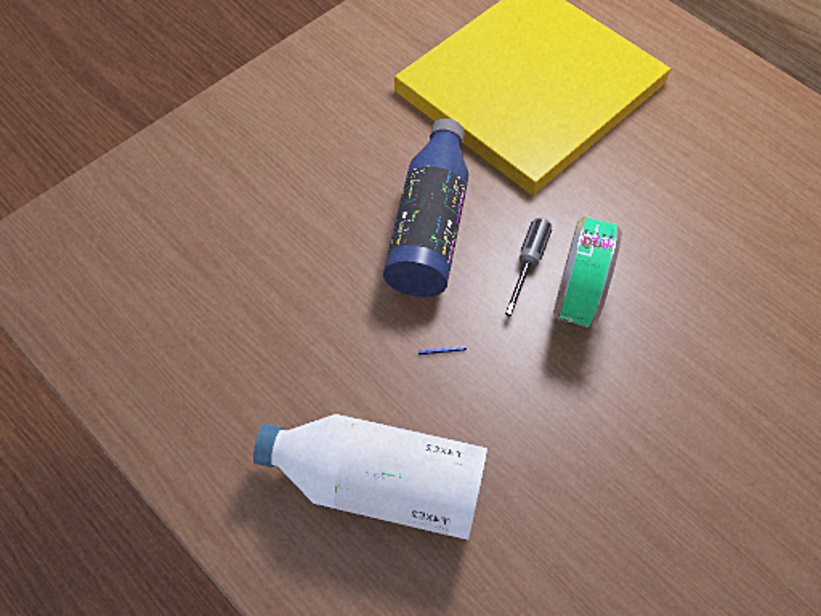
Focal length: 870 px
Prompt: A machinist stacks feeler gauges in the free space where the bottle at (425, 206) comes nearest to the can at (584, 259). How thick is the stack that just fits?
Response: 0.088 m.

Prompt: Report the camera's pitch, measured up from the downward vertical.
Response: 30 deg.

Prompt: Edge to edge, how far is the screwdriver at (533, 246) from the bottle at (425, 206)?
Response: 0.053 m.

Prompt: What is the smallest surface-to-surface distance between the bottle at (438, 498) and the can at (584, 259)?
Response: 0.127 m.

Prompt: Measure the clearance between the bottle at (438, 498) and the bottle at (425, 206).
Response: 0.133 m.

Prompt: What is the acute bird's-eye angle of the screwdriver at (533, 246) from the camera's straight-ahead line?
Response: 20 deg.

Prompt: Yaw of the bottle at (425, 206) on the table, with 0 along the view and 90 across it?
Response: 10 deg.

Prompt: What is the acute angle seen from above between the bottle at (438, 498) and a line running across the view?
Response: 13 deg.

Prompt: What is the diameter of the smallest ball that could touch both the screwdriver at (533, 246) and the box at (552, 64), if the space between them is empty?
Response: 0.033 m.

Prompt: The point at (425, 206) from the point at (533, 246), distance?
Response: 0.100 m.

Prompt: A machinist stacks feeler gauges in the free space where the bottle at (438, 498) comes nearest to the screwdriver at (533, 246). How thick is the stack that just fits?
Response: 0.131 m.

